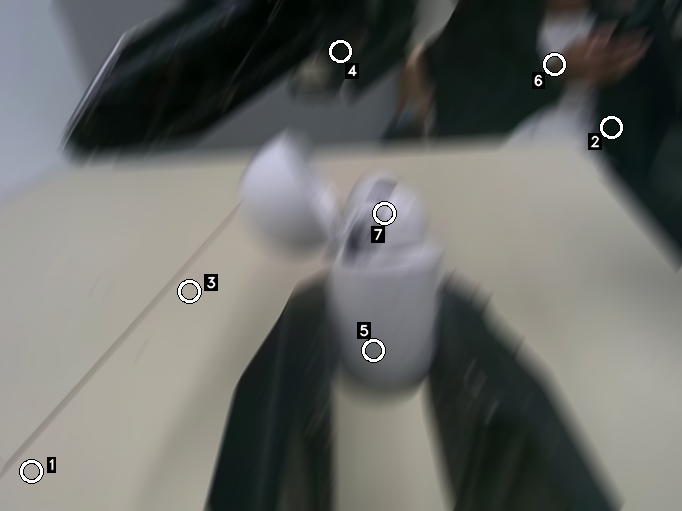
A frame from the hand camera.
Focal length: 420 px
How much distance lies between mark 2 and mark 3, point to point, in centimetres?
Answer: 95.7
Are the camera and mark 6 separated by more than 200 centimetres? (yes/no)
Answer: no
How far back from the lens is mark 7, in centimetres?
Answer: 7.4
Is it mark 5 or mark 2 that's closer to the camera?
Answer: mark 5
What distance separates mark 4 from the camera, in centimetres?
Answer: 10.8
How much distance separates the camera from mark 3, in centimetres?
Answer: 32.2
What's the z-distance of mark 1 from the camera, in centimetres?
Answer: 20.6
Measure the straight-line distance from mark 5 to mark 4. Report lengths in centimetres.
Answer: 7.8
